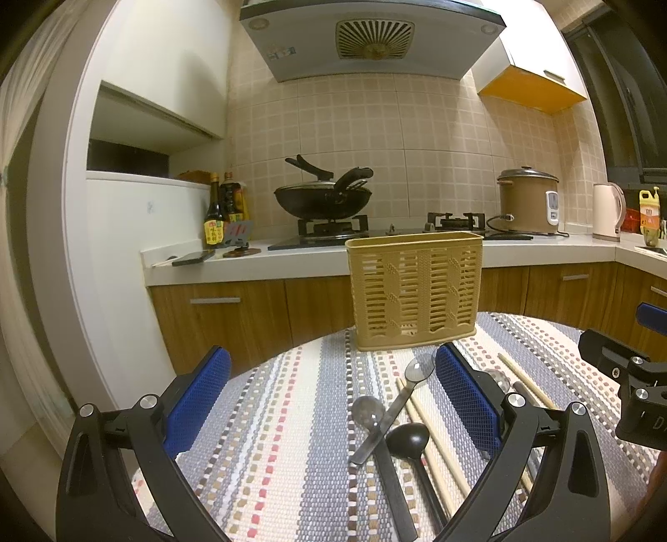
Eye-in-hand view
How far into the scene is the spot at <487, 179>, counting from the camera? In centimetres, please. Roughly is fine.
The spot at <487, 179> sits about 99 cm away.
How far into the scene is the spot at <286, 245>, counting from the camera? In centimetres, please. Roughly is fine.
The spot at <286, 245> sits about 62 cm away.
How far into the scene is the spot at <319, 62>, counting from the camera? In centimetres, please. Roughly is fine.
The spot at <319, 62> sits about 82 cm away.
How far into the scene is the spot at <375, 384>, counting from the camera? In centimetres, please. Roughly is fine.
The spot at <375, 384> sits about 27 cm away.
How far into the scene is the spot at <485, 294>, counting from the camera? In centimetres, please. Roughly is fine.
The spot at <485, 294> sits about 53 cm away.
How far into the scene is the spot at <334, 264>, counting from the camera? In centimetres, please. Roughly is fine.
The spot at <334, 264> sits about 52 cm away.
